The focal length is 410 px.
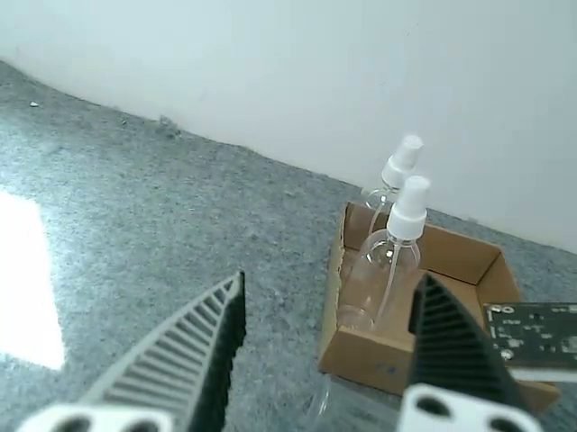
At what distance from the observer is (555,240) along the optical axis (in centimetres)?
53.3

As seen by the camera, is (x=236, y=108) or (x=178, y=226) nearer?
(x=178, y=226)

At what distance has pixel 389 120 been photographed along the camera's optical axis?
18.93 inches

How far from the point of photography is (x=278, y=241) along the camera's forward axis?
1.343ft

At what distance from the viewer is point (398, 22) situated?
1.377 feet

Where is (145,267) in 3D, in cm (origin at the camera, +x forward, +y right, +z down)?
(34.2, -11.9, 4.2)

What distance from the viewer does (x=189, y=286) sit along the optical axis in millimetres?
338

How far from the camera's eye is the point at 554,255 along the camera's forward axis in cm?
52.2

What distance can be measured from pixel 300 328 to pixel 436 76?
30.8 cm

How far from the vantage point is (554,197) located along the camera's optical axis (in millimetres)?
499

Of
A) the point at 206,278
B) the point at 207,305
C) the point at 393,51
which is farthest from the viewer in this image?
the point at 393,51

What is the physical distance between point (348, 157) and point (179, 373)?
457 mm

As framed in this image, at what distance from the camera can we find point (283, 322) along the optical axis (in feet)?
1.091

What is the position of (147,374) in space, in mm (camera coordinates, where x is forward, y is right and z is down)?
(84, -29, 32)

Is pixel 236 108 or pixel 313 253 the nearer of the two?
pixel 313 253

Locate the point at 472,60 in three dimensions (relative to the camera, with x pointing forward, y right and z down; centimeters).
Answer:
(42.8, 19.5, -16.5)

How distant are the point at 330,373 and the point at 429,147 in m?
0.308

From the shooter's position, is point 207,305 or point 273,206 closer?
point 207,305

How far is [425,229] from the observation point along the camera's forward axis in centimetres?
39.5

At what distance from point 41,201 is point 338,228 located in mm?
276

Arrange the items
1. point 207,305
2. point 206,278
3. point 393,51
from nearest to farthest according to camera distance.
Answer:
point 207,305 → point 206,278 → point 393,51

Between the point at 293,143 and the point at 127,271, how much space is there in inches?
10.65

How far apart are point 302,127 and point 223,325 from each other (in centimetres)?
42.9
